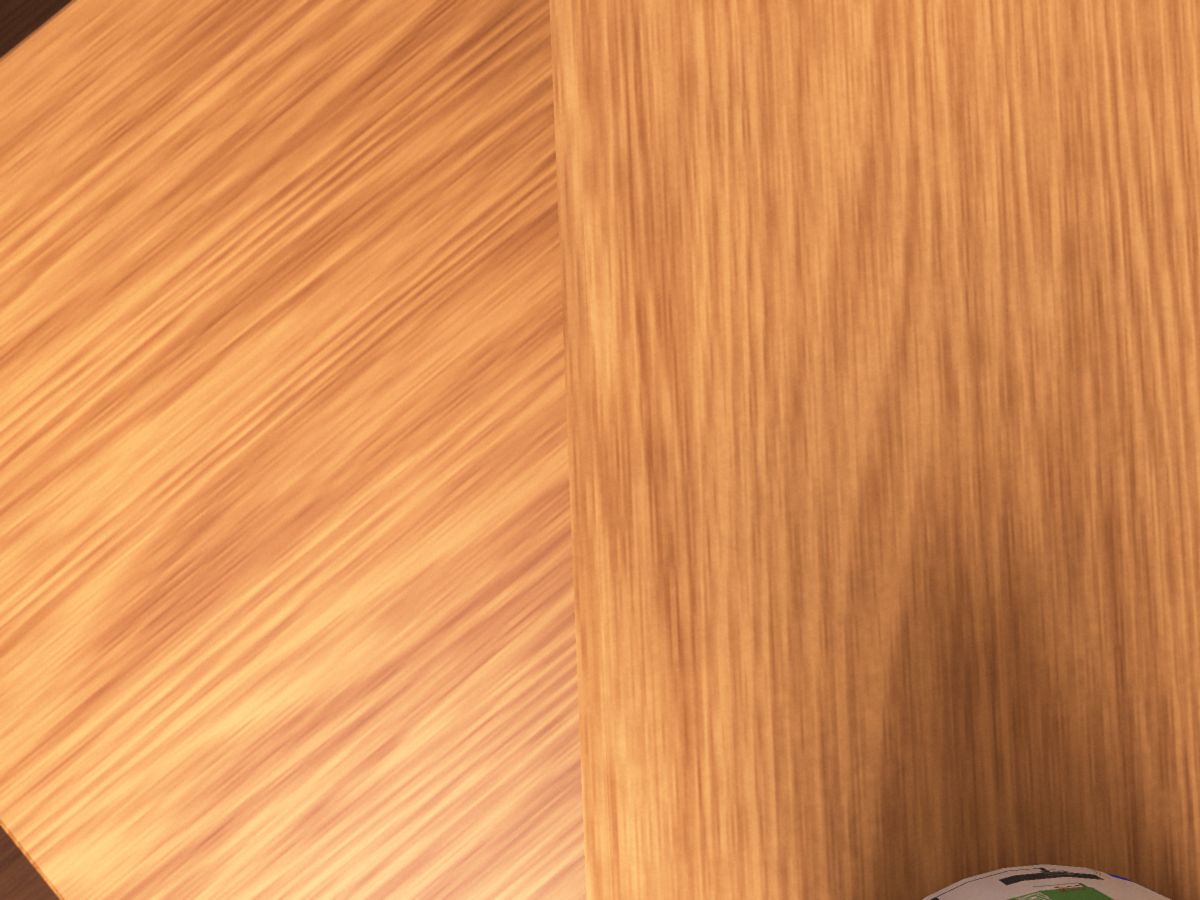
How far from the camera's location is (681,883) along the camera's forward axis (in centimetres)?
40.6

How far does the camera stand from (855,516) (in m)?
0.409

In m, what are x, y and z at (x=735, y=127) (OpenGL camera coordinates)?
(0.022, 0.051, -0.413)

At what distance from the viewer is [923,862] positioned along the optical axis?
406 mm

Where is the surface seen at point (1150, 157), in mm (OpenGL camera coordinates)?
(88, 47, -413)

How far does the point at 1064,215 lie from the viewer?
412mm

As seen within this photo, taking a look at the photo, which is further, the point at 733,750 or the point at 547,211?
the point at 547,211

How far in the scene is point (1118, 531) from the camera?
409 mm

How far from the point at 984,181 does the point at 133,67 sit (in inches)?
26.69

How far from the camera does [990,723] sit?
40.7cm

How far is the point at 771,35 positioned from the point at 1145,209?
66mm

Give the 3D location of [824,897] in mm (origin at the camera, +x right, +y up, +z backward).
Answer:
(35, -70, -406)

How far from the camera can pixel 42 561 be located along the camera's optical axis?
102.2cm

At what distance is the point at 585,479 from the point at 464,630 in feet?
2.020

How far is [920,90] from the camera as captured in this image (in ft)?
1.357

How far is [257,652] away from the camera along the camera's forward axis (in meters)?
1.019

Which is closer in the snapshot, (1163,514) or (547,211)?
(1163,514)

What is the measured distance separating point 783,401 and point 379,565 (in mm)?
624

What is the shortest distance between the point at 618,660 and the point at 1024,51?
0.117 m

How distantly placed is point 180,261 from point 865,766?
2.191 ft

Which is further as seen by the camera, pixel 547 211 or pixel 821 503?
pixel 547 211
